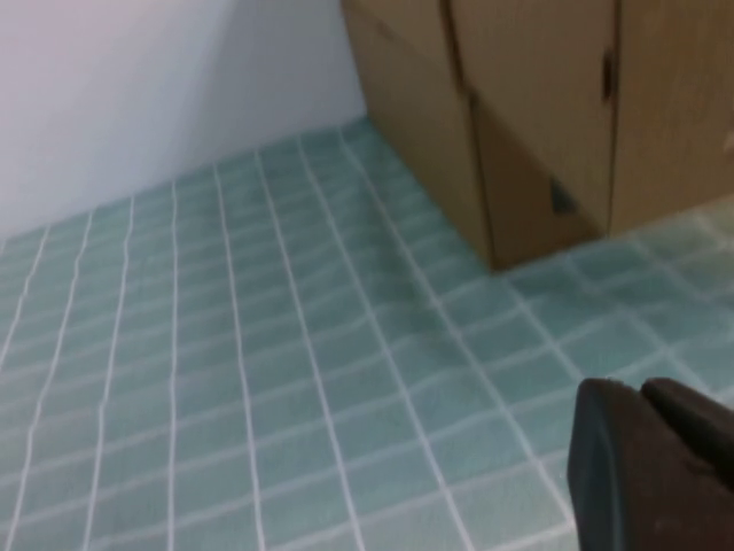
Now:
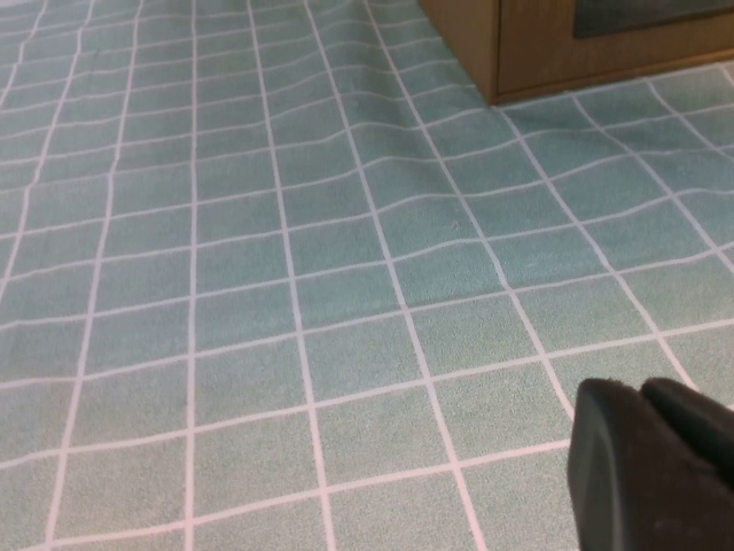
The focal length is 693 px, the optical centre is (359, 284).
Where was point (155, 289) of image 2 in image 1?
[223, 493]
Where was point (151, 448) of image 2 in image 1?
out of view
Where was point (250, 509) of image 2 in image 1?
out of view
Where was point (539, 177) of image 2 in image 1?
[545, 341]
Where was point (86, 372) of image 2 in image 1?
out of view
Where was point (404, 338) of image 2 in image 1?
[448, 517]
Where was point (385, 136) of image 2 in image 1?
[405, 315]
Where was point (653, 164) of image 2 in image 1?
[644, 318]
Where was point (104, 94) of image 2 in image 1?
[155, 303]
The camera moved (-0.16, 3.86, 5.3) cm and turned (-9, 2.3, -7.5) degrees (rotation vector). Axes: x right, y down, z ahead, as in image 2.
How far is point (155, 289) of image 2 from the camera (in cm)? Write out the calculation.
Match in image 1: (223, 493)
Lens distortion: small
With the camera's turn undone = (223, 493) rotated by (9, -2.3, 7.5) degrees = (180, 360)
Parallax in y = 360 - 289 = 71 px
Pixels from centre = 360 - 284 = 76 px
Depth = (focal length * move down - pixels from centre * move ahead) / parallax = (693 * 3.86 - 76 * 5.3) / 71 = (2674.98 - 402.8) / 71 = 2272.18 / 71 = 32.0 cm
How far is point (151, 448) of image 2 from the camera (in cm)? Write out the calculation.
Match in image 1: out of view, so can't triangulate
Depth by eye ≈ 26.2 cm
